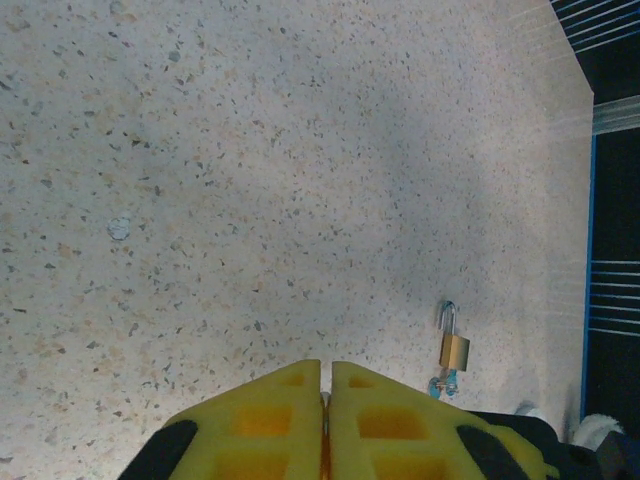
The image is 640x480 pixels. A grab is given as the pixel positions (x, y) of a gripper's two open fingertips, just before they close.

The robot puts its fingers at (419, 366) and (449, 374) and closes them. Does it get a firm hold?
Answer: No

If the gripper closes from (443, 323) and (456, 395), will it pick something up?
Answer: No

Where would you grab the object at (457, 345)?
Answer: [[427, 349], [469, 364]]

